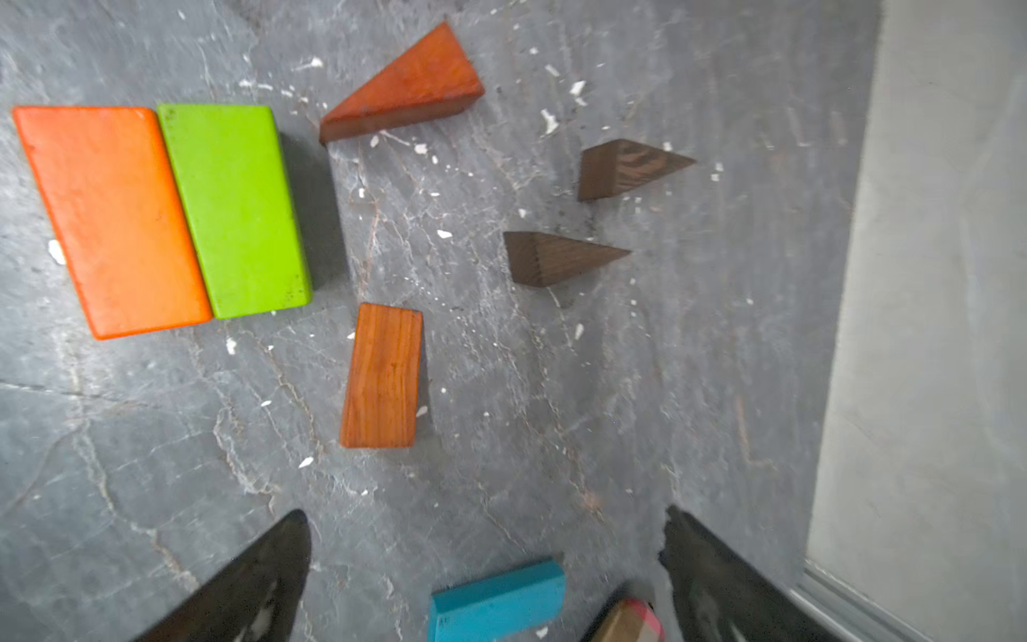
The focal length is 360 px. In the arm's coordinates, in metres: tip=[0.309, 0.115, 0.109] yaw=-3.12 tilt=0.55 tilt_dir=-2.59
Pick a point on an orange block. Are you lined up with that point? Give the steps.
Orange block: at (383, 374)
Where the gripper would land: (417, 409)
Gap right in the picture: about -0.014 m
Gap up in the picture: about 0.015 m
Picture right, in the arm's axes = (cos(yaw), sin(yaw)) = (cos(-3.12), sin(-3.12)) = (-1.000, -0.022)
Picture up, in the arm's axes = (-sin(yaw), cos(yaw)) = (0.022, -1.000)
Move = gap right * picture right + gap up * picture up = -0.014 * (-1.000, -0.022) + 0.015 * (0.022, -1.000) = (0.014, -0.015) m
Target = tip + move = (0.309, 0.115) + (0.014, -0.015) = (0.323, 0.100) m
Length of the move = sqrt(0.014^2 + (-0.015)^2) = 0.021 m
Lined up (within 0.02 m)? 0.021 >= 0.02, so no
